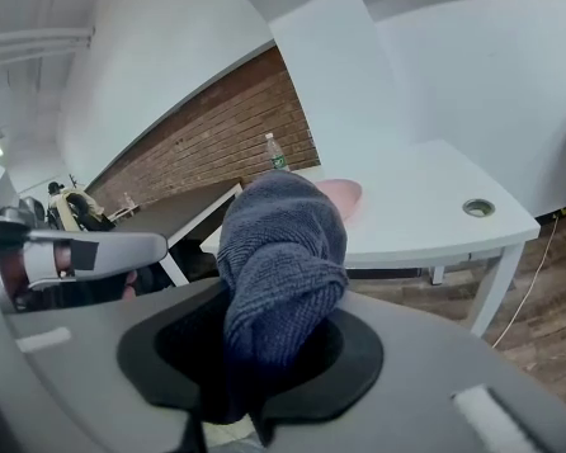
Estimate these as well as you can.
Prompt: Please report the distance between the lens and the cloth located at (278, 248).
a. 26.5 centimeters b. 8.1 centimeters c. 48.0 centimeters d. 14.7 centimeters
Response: b.

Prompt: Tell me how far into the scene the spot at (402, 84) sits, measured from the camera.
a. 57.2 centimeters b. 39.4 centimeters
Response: a.

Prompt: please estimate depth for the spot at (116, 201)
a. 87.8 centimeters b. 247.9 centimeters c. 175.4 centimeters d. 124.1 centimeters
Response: b.

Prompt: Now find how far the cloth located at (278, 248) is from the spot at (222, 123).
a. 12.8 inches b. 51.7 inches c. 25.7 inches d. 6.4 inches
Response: b.

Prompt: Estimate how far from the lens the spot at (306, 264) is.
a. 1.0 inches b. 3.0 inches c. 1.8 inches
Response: b.

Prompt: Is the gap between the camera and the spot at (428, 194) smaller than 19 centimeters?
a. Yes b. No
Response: b.

